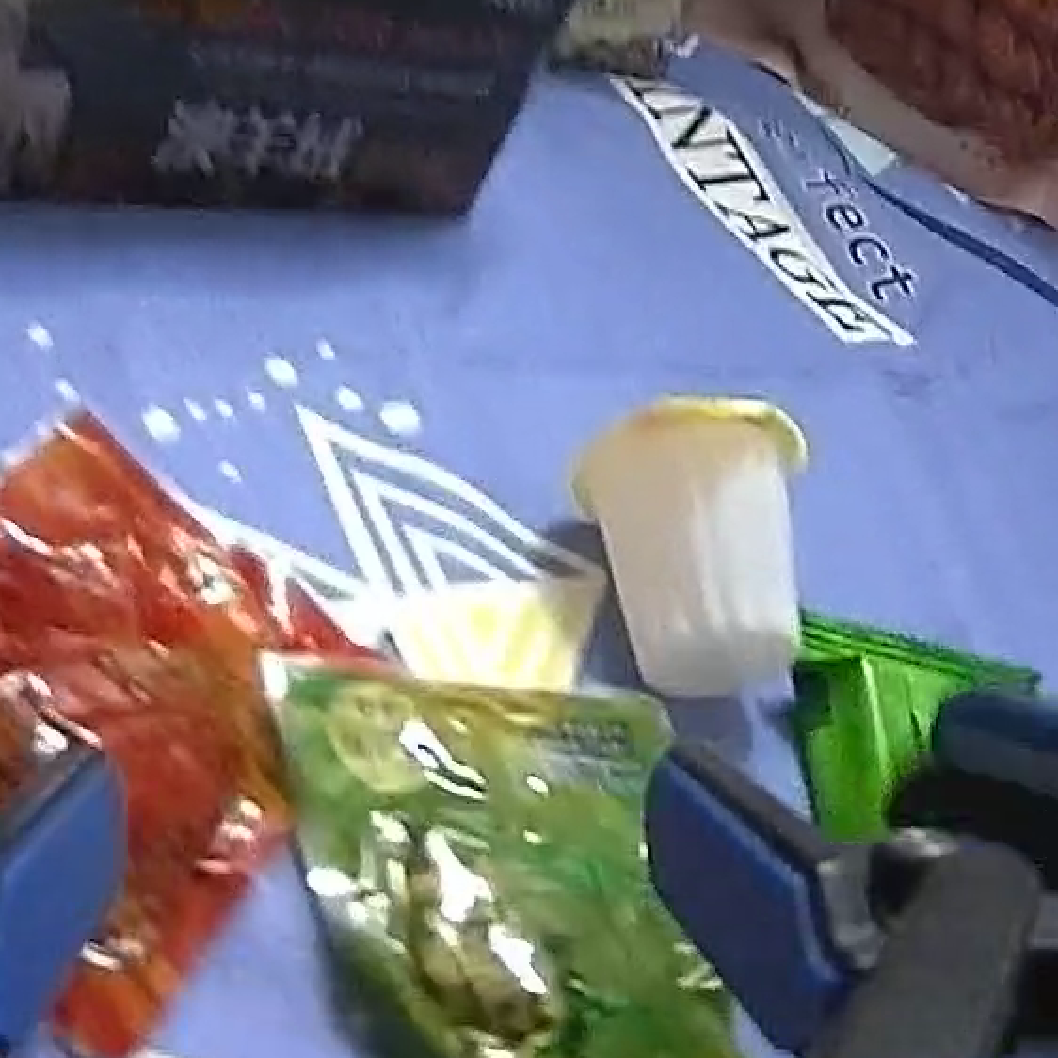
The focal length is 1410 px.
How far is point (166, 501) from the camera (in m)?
0.230
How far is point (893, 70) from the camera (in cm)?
53.1
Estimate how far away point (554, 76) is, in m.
0.465
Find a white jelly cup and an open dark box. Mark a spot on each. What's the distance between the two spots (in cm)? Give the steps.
White jelly cup: at (697, 546), depth ≈ 24.4 cm
Open dark box: at (85, 42), depth ≈ 26.0 cm
Difference in the image plane ≈ 14.9 cm
Depth difference = 26.0 - 24.4 = 1.6 cm
Straight-line distance = √(difference in the image plane² + depth difference²) = √(14.9² + 1.6²) = 15.0 cm
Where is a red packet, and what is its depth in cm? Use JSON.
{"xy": [31, 663], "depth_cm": 18.7}
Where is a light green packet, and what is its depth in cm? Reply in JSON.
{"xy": [501, 887], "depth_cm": 19.4}
